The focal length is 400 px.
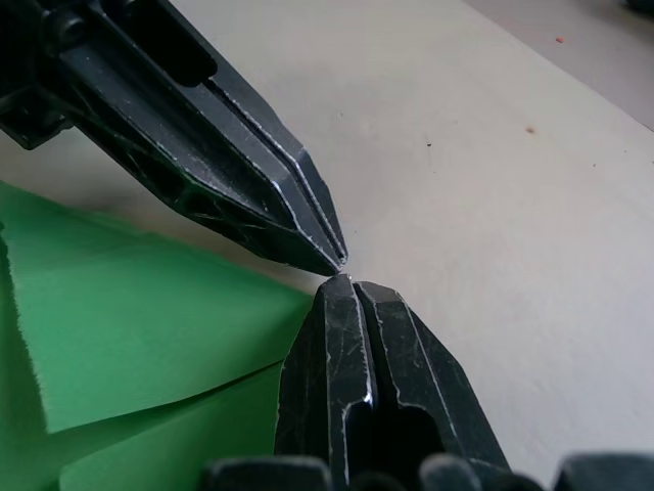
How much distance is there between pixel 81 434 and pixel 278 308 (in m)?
0.048

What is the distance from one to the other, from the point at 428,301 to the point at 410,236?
0.86 inches

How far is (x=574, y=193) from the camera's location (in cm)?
14.6

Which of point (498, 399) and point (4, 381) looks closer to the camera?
point (4, 381)

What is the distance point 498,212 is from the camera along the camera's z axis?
0.442 feet

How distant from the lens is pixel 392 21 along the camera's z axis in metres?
0.198

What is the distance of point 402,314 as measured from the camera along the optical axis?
0.077 m

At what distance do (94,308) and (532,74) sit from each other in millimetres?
207

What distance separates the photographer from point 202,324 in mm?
95

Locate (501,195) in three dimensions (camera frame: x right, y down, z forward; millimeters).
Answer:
(60, -17, 140)

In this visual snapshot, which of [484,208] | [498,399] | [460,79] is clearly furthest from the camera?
[460,79]

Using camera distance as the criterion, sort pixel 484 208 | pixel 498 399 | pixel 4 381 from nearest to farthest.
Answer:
pixel 4 381, pixel 498 399, pixel 484 208

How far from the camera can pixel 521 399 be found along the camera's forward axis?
0.323ft

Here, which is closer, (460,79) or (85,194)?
(85,194)

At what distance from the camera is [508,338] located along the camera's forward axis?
0.354 feet

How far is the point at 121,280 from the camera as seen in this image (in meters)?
0.098

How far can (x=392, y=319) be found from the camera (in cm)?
7.5

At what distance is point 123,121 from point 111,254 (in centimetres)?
4.0

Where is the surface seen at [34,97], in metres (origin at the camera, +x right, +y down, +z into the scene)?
(-0.069, -0.034, 0.093)

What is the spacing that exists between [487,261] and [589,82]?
5.50 inches

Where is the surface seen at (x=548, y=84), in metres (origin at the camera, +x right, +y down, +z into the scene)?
(0.104, -0.076, 0.189)

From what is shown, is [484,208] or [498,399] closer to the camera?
[498,399]

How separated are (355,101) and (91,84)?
10.0 centimetres
